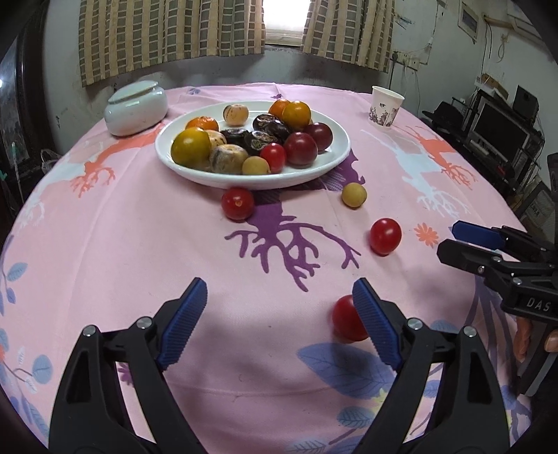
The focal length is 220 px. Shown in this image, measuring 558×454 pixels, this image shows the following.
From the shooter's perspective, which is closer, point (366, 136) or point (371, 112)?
point (366, 136)

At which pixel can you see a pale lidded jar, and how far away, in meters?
(136, 108), 0.278 meters

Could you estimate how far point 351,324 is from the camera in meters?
0.115

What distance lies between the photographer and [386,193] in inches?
9.37

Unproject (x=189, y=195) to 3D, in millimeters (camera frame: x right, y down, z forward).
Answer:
(-91, -27, 205)

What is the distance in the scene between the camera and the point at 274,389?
0.330 ft

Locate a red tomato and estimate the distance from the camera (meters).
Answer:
(237, 203), 0.176 meters

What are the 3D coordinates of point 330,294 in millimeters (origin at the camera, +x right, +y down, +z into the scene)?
(39, 54, 149)

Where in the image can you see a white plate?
[326,157]

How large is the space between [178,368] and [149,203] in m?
0.160

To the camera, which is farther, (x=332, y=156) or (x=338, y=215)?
(x=332, y=156)

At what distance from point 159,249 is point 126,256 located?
0.034 meters

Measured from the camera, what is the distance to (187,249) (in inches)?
6.42

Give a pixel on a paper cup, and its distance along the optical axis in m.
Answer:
(385, 107), 0.346 m

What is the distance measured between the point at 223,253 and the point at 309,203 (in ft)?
0.318

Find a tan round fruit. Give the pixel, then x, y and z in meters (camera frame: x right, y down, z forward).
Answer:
(353, 196), at (0.074, -0.025, 0.203)

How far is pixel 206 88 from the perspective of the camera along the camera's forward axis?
465 mm

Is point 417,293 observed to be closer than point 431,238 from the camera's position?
Yes

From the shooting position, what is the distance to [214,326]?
0.412 ft

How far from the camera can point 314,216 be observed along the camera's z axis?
20.0cm

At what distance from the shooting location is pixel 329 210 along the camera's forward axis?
20.7 centimetres

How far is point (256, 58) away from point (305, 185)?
0.920 m
